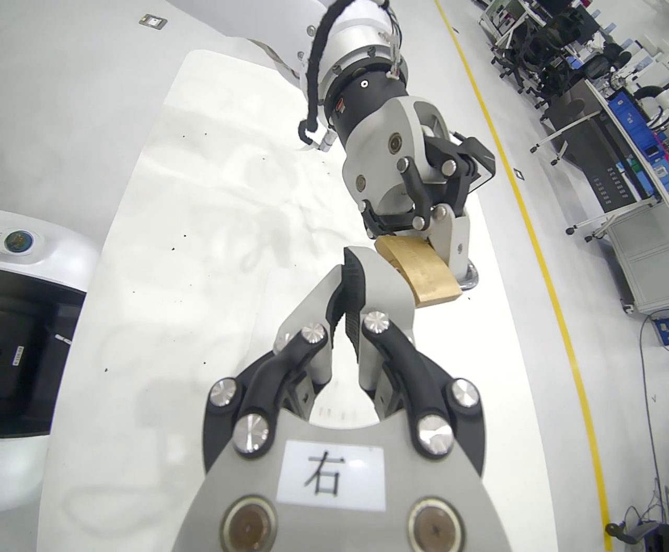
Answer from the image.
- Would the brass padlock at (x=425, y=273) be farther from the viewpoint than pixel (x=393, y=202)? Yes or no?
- no
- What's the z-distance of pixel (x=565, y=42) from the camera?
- 320.3 centimetres
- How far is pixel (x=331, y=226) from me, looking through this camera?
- 36.6 centimetres
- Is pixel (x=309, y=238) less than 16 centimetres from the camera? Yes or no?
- no
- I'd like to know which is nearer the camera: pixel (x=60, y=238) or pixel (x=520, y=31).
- pixel (x=60, y=238)
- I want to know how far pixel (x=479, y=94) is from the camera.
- 287.7 centimetres
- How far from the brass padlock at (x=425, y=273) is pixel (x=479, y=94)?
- 386.0 centimetres
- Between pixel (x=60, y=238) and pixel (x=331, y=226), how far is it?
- 65.0 centimetres
